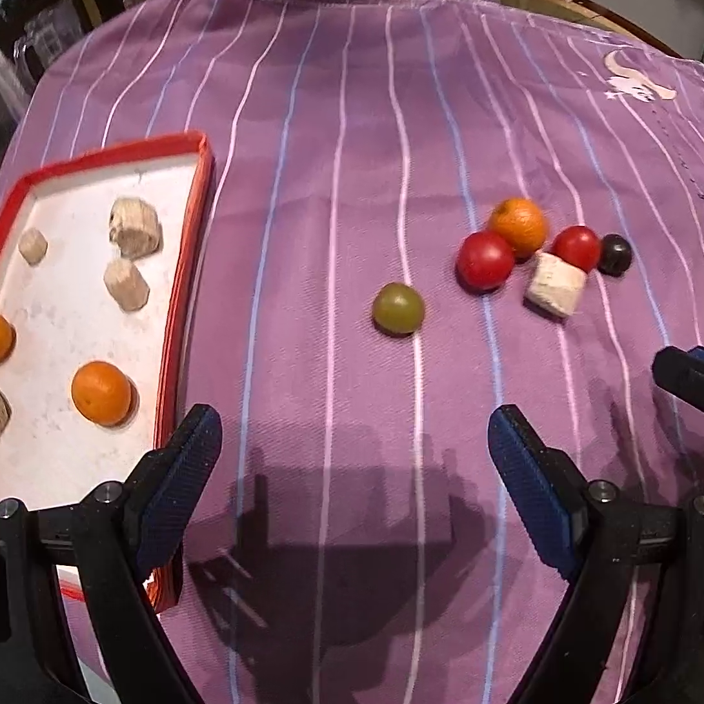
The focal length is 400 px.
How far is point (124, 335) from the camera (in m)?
0.210
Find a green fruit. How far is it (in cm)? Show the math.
Pixel: (397, 306)
Endpoints: (373, 300), (423, 320)
Apparent size = sqrt((423 - 373)^2 + (320 - 300)^2) = 54 px
Actual size: about 2.8 cm
Distance from the camera = focal length * actual size / apparent size = 400 * 2.8 / 54 = 20.7 cm
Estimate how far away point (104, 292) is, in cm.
22.4
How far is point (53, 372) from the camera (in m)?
0.199
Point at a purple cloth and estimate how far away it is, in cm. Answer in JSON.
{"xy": [357, 137], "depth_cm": 27.6}
